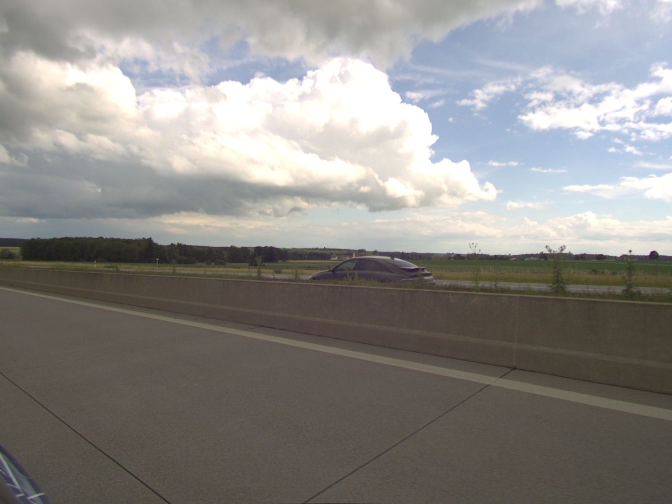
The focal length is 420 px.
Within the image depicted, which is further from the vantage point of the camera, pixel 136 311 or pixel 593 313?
pixel 136 311

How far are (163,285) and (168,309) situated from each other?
80 centimetres

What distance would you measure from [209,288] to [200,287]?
17.3 inches

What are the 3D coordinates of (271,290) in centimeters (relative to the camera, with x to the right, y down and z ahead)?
(-133, 77, 864)

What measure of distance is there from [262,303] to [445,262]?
227 inches

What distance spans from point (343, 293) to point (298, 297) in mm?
1100

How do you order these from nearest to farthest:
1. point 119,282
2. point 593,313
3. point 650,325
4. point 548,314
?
point 650,325 → point 593,313 → point 548,314 → point 119,282

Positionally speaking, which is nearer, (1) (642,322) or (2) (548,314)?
(1) (642,322)

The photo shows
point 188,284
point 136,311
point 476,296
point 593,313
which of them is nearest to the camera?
point 593,313

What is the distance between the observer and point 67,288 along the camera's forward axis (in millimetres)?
16515

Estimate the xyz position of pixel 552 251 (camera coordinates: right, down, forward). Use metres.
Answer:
(3.55, -0.01, 6.87)

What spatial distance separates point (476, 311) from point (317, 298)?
3.01 m

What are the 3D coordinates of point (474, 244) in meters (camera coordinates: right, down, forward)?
(2.45, -0.13, 7.43)

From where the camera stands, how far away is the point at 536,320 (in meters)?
5.26

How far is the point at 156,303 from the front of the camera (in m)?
11.6

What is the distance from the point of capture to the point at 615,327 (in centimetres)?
473

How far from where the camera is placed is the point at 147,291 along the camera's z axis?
12170 millimetres

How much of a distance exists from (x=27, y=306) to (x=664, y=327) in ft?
50.5

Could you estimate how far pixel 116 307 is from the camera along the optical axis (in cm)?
1248

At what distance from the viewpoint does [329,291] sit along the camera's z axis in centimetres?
756

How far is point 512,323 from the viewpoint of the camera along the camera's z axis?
212 inches

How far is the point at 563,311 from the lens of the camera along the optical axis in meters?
5.07

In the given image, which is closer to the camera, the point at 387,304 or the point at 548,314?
the point at 548,314
